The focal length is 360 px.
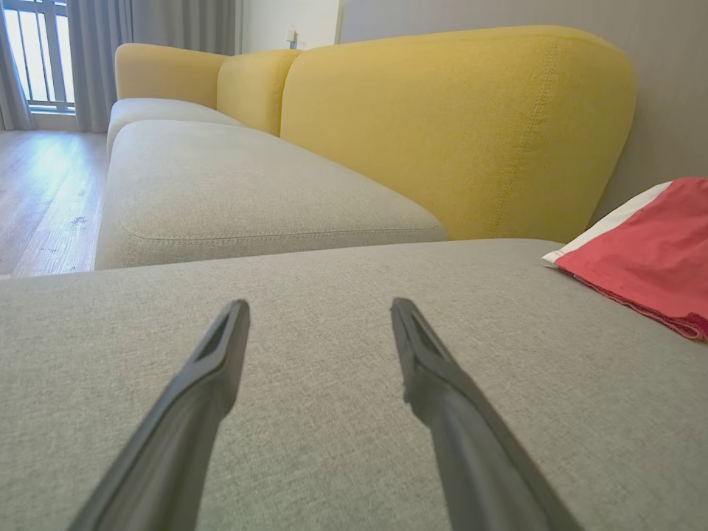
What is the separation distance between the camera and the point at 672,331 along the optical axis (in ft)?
0.989

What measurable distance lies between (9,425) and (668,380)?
13.55 inches

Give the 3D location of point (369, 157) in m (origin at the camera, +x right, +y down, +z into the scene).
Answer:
(0.038, -0.274, 0.934)

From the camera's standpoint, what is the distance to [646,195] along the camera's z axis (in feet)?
1.299

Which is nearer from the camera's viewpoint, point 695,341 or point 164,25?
point 695,341

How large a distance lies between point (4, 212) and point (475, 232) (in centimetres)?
156.6

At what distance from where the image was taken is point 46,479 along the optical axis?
10.3cm

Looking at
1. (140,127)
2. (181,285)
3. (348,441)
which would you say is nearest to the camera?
(348,441)

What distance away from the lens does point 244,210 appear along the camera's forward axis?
1.617ft

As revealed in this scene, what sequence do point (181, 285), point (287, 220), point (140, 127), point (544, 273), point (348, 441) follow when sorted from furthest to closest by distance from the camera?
point (140, 127) > point (287, 220) > point (544, 273) > point (181, 285) > point (348, 441)

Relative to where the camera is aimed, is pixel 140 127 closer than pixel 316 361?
No

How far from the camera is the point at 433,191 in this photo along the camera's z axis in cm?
75.4

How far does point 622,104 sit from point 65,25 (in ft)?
11.945

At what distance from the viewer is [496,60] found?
641mm

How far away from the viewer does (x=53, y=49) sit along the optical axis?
8.374ft

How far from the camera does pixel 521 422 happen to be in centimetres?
17.0

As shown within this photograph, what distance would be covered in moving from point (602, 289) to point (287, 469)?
340 mm

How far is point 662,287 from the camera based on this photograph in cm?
33.2

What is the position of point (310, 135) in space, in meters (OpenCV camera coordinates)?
(-0.150, -0.442, 1.230)

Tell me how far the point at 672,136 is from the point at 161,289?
2.864 feet

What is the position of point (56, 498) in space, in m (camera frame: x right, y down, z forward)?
(-0.094, 0.074, 0.099)

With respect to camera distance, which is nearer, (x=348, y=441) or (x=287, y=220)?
(x=348, y=441)

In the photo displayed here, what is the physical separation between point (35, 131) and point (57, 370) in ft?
11.516
